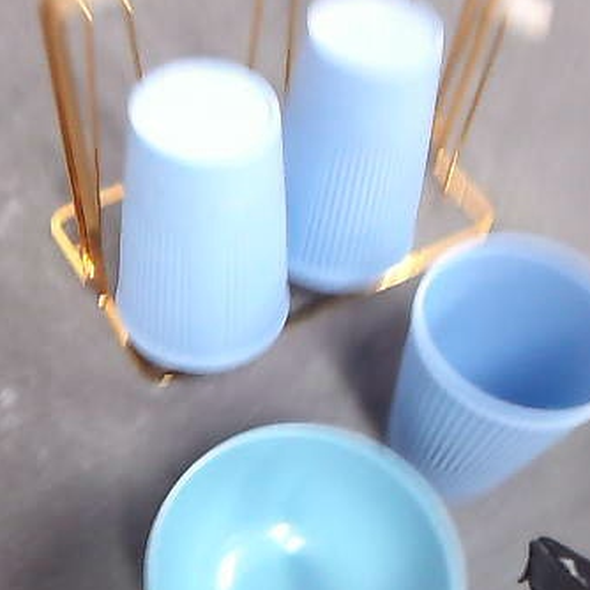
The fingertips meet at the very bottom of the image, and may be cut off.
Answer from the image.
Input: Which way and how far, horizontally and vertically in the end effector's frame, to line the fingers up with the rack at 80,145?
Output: Left 6.8cm, then up 4.2cm
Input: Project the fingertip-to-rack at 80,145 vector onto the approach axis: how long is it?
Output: Approximately 26.0cm
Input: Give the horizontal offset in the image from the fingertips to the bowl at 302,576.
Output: Right 2.9cm
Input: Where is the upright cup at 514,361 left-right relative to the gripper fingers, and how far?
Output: Right 12.5cm
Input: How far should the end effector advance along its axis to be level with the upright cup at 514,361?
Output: Approximately 23.6cm
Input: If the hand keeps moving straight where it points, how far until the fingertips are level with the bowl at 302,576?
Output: Approximately 19.5cm
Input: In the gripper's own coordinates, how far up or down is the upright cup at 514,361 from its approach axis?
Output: Down 5.0cm
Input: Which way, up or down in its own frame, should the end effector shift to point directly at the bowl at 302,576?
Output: Down
